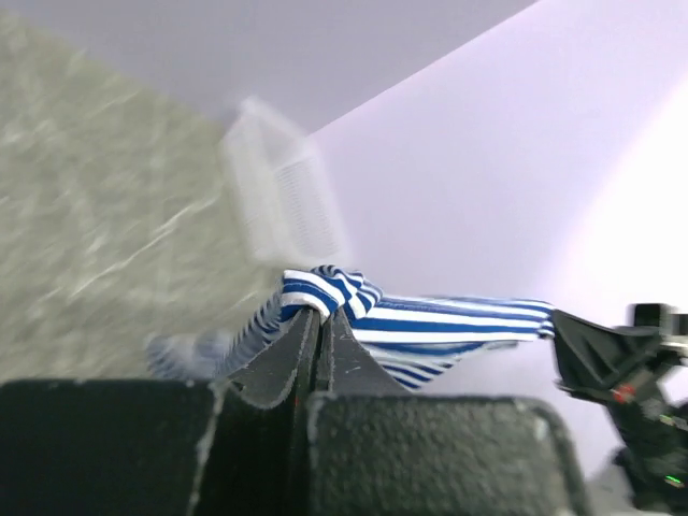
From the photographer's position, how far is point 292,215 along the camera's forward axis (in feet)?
3.278

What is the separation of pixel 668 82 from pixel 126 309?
939 millimetres

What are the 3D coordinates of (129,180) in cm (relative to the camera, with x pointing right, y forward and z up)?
(-30.8, 60.4, 11.7)

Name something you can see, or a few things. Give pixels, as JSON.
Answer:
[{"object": "cloth", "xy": [419, 328]}]

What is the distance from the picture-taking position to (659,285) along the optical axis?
704 millimetres

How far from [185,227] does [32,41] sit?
1.008ft

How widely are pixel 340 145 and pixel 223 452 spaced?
3.306 feet

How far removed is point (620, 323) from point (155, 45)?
2.956 ft

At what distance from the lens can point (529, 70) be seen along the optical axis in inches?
32.49

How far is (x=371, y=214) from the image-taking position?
95.1cm

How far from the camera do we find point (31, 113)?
505 mm

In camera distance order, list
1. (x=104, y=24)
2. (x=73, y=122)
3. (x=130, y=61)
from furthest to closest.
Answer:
1. (x=130, y=61)
2. (x=104, y=24)
3. (x=73, y=122)

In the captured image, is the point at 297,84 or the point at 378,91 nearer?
the point at 297,84

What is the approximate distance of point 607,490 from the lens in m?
0.502

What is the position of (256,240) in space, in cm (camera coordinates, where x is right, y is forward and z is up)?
(-16.3, 79.7, 3.9)

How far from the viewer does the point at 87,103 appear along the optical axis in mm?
588

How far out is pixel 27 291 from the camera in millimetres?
427

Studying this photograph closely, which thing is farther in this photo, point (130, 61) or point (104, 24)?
point (130, 61)
